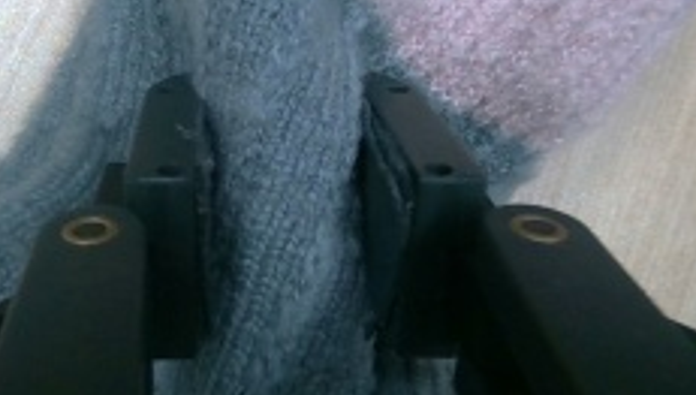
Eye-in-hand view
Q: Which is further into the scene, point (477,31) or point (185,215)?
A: point (477,31)
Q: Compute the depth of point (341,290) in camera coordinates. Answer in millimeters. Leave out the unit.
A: 93
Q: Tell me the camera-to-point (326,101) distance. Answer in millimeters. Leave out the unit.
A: 94
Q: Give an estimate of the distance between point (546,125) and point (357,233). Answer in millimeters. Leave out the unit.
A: 39
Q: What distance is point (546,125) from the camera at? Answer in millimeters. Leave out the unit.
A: 112
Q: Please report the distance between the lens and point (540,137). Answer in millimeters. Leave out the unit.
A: 112
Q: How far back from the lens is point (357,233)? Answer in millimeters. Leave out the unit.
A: 95
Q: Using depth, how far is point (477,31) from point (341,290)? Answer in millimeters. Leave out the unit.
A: 49
